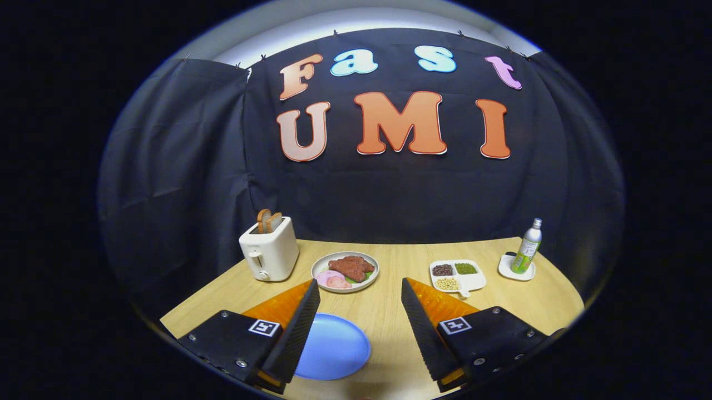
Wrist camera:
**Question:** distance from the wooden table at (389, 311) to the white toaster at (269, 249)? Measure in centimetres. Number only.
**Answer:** 35.9

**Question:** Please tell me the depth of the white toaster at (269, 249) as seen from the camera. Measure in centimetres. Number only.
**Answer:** 44.1

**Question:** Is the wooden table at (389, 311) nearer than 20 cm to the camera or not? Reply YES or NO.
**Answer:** NO

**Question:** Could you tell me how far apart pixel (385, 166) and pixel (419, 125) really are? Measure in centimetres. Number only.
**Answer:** 23.7

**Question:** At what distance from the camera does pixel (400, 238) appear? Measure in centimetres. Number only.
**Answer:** 78.1

